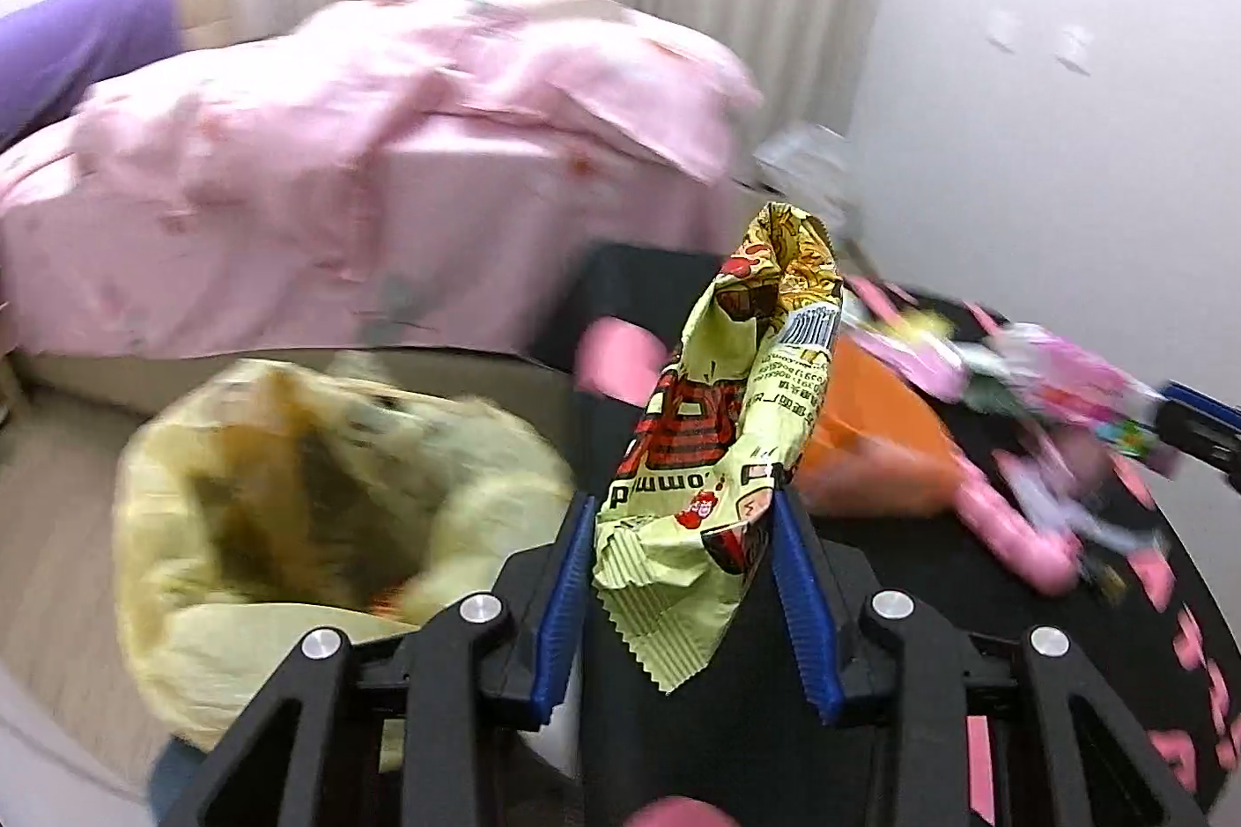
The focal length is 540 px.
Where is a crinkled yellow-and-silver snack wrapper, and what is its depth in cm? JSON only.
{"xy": [683, 527], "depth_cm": 10.5}
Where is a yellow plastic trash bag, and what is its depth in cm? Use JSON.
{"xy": [291, 499], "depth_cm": 25.5}
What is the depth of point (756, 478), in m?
0.113
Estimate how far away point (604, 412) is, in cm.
30.4
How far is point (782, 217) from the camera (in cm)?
16.4
